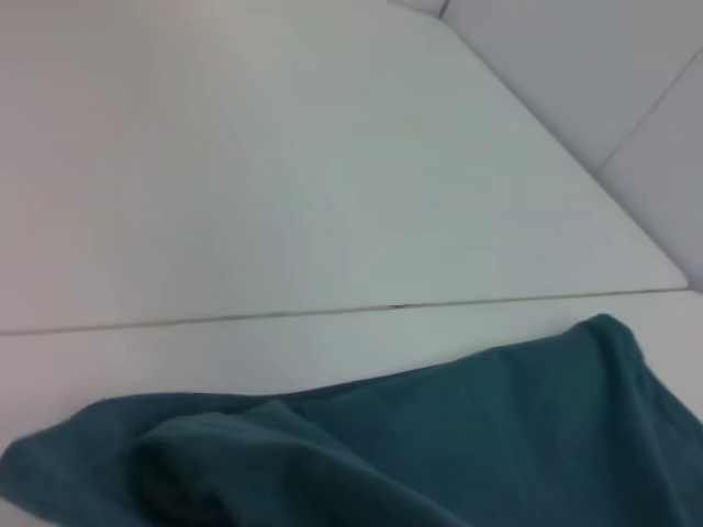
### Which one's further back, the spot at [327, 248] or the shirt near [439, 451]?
That would be the spot at [327, 248].

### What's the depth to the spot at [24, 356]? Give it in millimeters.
The camera is 323 millimeters from the spot at [24, 356].

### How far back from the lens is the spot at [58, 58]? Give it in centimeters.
Its depth is about 51.3 centimeters.

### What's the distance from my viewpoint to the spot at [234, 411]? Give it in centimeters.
35.3 centimeters from the camera.

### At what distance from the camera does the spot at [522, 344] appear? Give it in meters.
Its depth is about 0.522 meters.

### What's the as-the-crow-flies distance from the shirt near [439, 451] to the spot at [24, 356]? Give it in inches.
Just about 9.2 inches.

